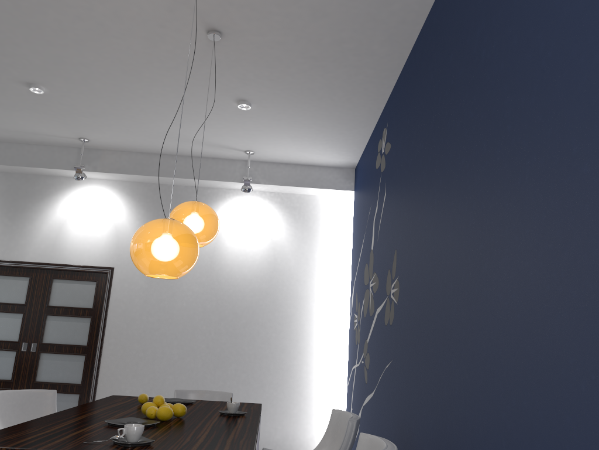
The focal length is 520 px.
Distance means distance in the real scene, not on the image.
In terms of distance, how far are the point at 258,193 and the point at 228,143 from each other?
964 millimetres

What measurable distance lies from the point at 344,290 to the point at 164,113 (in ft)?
10.1

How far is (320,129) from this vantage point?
5558mm

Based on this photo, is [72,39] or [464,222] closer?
[464,222]

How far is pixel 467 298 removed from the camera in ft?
8.18

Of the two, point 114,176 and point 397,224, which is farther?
point 114,176

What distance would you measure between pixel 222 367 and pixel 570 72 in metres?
5.45

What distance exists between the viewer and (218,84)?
15.5ft

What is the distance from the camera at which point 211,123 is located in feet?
18.4

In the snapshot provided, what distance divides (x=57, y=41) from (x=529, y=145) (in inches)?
150

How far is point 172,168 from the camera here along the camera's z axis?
21.5ft

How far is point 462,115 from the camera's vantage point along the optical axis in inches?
108

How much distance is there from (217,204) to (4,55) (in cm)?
301

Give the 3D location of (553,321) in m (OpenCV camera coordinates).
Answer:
(0.84, 0.32, 1.72)

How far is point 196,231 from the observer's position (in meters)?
3.46

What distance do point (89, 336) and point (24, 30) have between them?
12.2ft

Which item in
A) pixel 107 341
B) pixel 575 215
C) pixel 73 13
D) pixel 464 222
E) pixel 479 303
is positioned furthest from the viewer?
pixel 107 341

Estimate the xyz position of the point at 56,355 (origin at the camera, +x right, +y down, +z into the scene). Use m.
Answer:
(-2.95, 1.59, 6.30)

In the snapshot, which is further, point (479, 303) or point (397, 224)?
point (397, 224)

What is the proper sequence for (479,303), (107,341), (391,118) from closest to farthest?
(479,303) < (391,118) < (107,341)

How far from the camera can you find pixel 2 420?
3.50 m

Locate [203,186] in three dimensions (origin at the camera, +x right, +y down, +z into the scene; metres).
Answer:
(-1.25, -0.51, 6.80)

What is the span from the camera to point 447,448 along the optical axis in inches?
103
